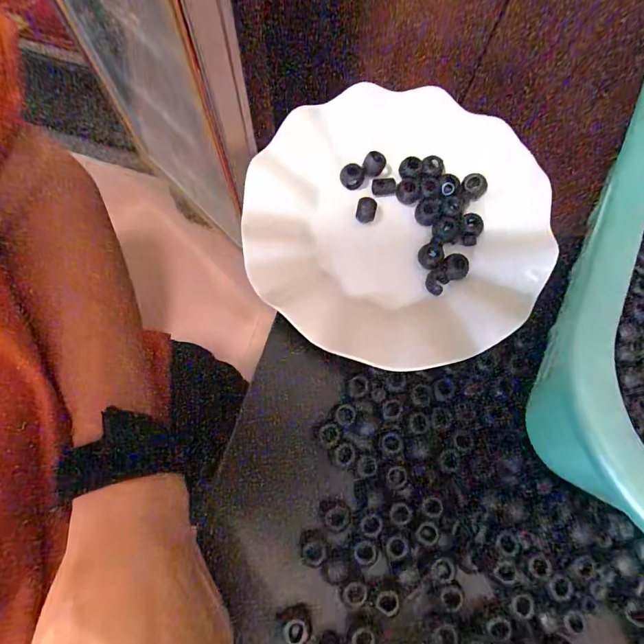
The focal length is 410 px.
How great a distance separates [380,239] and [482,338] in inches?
3.48

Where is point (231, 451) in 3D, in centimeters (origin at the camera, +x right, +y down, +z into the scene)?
(-5.1, 7.3, 23.3)

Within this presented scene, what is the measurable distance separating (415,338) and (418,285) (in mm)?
38

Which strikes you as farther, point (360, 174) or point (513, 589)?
point (360, 174)

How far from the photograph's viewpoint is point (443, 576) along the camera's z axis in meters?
0.21

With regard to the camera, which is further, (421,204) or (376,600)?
(421,204)

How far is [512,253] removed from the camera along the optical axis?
254mm

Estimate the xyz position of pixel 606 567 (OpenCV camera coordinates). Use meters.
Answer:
(0.146, 0.126, 0.210)

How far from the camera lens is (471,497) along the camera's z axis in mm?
219

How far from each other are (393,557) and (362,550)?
0.02 meters

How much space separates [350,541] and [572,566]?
11.3cm

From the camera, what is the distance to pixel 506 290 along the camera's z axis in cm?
24.5

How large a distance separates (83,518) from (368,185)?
240 millimetres

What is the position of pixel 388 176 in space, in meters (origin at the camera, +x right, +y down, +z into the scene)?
(0.044, -0.096, 0.271)

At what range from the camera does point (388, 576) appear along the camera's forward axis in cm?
20.9

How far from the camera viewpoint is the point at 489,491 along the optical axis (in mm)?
220

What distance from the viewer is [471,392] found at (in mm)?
232

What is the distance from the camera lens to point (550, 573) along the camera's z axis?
20.8 cm

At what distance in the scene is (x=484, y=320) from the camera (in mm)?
238

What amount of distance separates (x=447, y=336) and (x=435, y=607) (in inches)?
5.43
